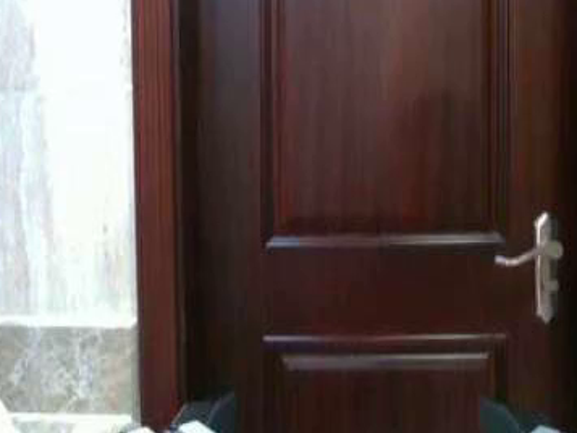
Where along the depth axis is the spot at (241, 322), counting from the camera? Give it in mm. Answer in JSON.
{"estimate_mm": 886}

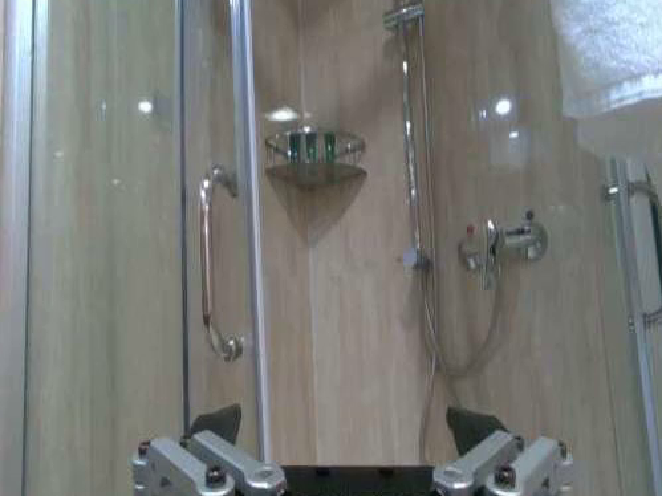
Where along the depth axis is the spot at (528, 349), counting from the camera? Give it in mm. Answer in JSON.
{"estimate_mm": 924}

